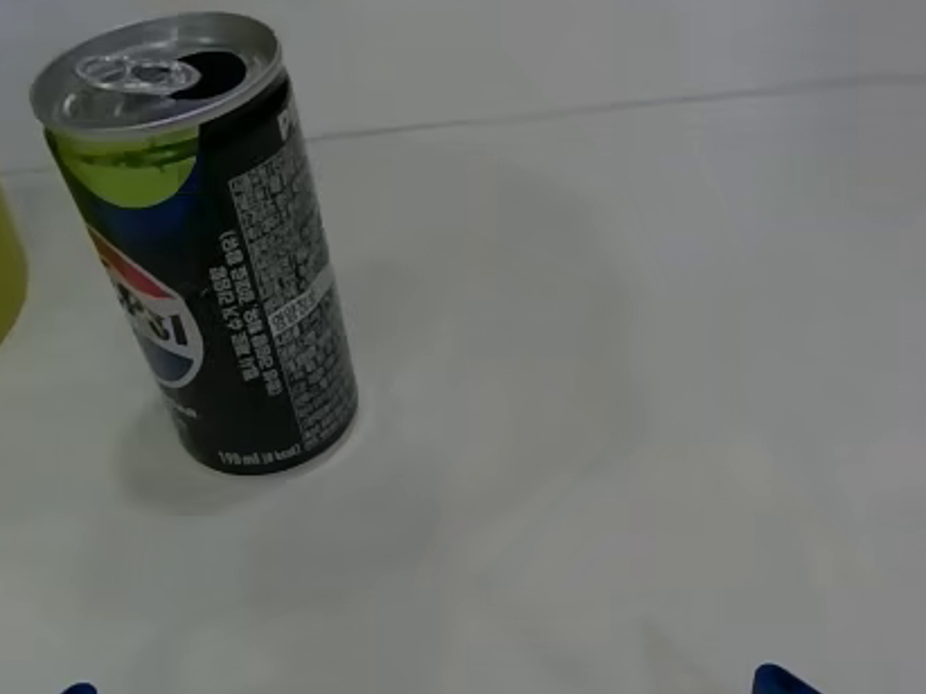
How wide must the gripper open to fit around the can near (208, 251) (m)?
Somewhere near 0.049 m.
What would the can near (208, 251) measure tip to tip (m)?
Roughly 0.111 m.
